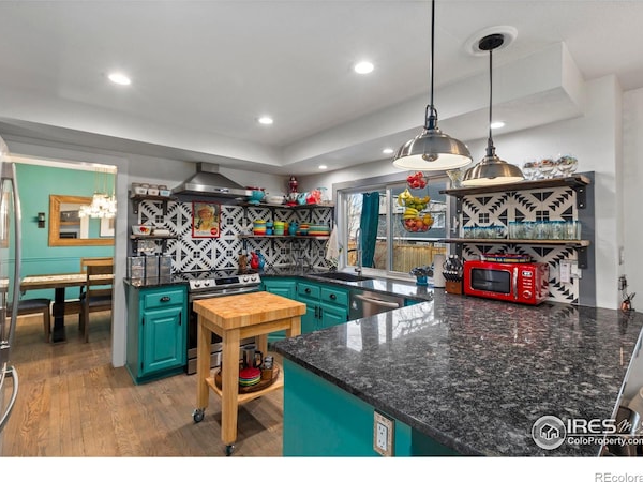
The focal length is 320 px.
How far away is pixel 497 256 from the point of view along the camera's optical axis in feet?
7.97

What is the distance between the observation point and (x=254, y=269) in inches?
162

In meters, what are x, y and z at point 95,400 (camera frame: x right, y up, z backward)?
(-1.85, -1.31, -2.66)

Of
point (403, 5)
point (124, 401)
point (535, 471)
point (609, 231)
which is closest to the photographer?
point (535, 471)

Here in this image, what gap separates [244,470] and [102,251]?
6471 mm

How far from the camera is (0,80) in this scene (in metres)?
2.22

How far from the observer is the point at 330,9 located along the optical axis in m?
1.53

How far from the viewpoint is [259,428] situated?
2.28m

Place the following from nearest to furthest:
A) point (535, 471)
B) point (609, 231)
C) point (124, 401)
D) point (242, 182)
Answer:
1. point (535, 471)
2. point (609, 231)
3. point (124, 401)
4. point (242, 182)

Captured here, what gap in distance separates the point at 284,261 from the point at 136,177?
2155mm

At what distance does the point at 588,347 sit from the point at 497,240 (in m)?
1.13

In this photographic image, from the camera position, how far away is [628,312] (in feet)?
6.46

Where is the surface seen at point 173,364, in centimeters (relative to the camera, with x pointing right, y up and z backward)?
(-142, -119, -310)

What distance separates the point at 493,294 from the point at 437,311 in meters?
0.59

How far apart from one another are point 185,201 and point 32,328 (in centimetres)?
326

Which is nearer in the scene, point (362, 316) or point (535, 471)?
point (535, 471)

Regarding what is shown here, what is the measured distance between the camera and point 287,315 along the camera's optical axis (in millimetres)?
2193

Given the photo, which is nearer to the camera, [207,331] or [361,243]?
[207,331]

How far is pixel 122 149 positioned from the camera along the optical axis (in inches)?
125

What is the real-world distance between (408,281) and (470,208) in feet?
3.24

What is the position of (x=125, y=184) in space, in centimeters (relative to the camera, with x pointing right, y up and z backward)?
(-201, 58, -333)

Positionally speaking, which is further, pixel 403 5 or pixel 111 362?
pixel 111 362

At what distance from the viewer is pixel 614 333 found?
1.58m
